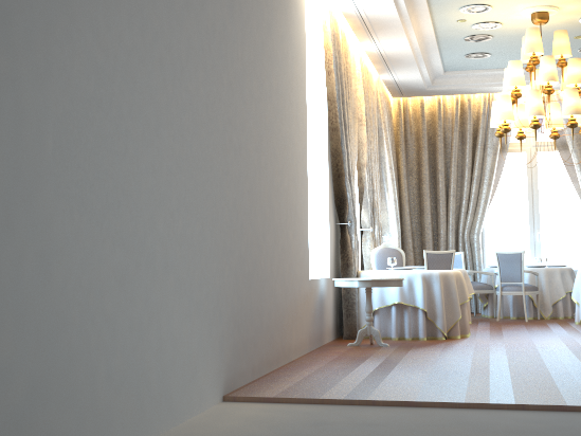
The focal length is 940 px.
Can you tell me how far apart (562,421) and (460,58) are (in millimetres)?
10527

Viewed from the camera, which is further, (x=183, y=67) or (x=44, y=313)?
(x=183, y=67)

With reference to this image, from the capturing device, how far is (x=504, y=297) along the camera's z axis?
52.4ft

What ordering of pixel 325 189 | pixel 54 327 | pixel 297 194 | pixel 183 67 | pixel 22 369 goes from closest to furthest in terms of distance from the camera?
1. pixel 22 369
2. pixel 54 327
3. pixel 183 67
4. pixel 297 194
5. pixel 325 189

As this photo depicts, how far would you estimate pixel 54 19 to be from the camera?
13.9 feet

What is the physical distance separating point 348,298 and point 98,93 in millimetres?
7516

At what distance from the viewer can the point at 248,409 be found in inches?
257

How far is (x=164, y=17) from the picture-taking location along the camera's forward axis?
5.72m

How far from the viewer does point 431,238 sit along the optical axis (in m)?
17.6

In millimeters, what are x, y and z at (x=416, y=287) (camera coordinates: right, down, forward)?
(1545, 845, 11712)

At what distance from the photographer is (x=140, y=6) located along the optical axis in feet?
17.4

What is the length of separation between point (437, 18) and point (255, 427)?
8572mm

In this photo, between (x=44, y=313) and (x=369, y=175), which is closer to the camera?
(x=44, y=313)

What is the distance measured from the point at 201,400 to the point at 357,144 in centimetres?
728

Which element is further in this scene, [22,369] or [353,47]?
[353,47]

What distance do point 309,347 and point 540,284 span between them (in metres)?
6.76

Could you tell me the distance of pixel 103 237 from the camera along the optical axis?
4763mm

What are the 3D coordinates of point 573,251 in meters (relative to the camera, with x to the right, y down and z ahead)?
(7.03, 0.81, 23.78)

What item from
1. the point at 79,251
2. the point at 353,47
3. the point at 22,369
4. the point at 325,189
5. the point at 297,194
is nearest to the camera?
the point at 22,369

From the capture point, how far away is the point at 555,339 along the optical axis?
1169cm

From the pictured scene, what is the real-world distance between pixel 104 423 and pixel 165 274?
3.83ft

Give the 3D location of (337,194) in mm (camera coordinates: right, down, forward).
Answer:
(591, -307, 12005)

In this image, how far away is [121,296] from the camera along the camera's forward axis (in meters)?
4.99
